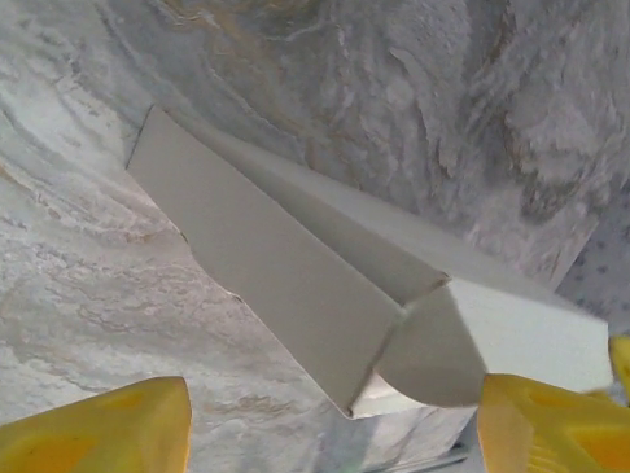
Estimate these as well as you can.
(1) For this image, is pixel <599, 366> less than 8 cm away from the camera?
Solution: no
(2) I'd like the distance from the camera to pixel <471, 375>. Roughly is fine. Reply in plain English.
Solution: 10 cm.
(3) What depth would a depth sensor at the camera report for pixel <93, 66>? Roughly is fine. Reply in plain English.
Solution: Maybe 17 cm.
